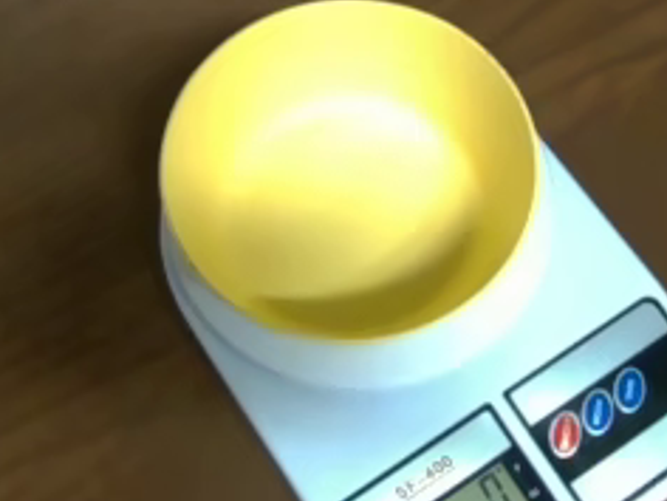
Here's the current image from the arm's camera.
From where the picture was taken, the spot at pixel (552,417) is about 0.323 m away.
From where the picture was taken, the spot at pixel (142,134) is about 0.391 m away.
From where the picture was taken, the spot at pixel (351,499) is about 0.313 m away.
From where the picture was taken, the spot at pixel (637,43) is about 0.403 m away.
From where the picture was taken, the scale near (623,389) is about 0.327 m away.
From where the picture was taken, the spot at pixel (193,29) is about 0.410 m away.
